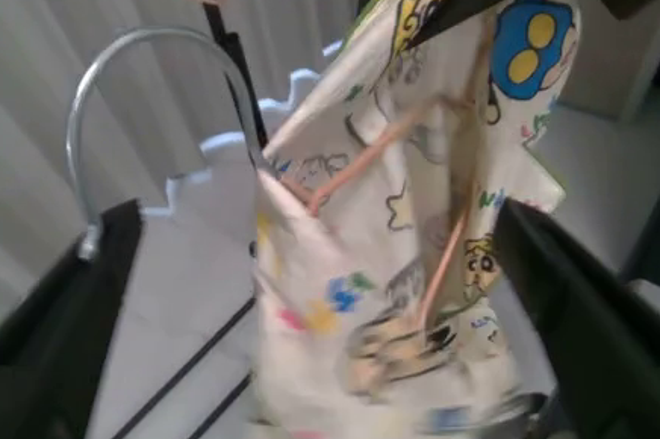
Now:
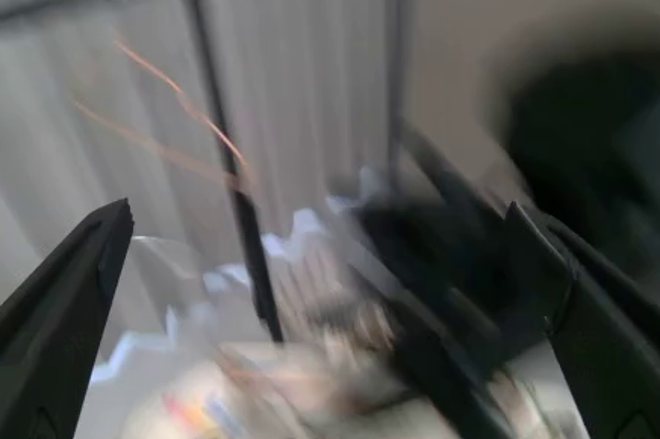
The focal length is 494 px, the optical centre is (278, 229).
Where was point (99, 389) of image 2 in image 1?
hidden
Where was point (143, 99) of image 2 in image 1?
out of view
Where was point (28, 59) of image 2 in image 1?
out of view
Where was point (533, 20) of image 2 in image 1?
out of view
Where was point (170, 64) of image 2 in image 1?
out of view
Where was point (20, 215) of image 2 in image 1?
out of view
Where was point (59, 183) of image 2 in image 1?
[21, 39]
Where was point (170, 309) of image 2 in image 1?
[164, 172]
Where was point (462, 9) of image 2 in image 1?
out of view
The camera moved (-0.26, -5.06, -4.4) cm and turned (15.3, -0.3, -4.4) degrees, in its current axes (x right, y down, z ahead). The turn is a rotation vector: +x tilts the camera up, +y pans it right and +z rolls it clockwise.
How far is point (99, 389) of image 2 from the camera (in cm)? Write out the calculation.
Match in image 1: hidden, so can't triangulate
Depth ~ 145.4 cm
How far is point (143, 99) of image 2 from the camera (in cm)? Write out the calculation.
Match in image 1: out of view, so can't triangulate
Depth ~ 123.1 cm
